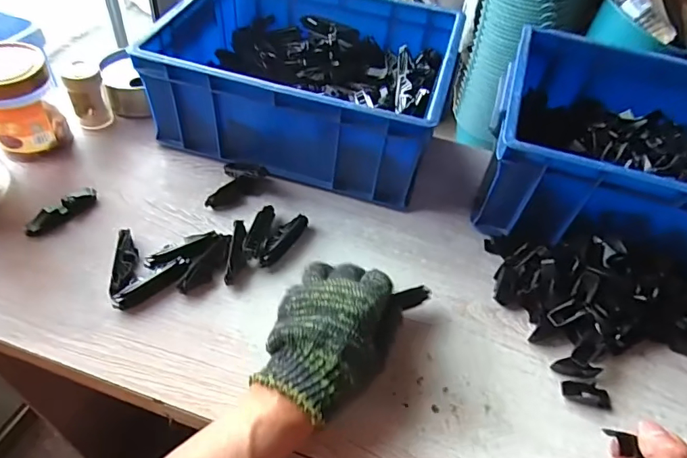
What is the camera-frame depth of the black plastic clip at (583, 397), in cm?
42.5
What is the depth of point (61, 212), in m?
0.506
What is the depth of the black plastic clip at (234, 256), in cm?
49.8
